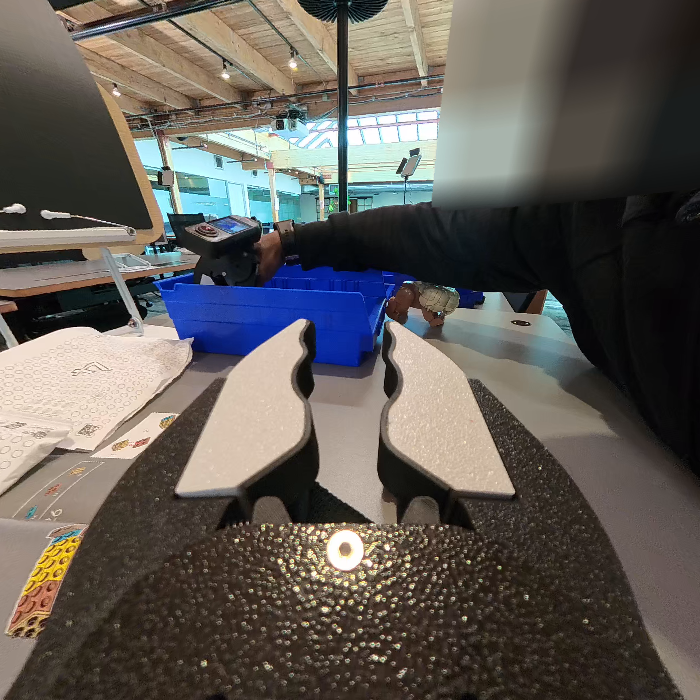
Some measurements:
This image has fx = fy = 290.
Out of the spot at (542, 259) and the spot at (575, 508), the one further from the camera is the spot at (542, 259).
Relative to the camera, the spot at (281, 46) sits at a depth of 4294 mm.
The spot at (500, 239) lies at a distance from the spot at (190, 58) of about 6668 mm.
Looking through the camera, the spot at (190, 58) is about 4587 mm away.
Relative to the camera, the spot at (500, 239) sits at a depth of 367 mm.
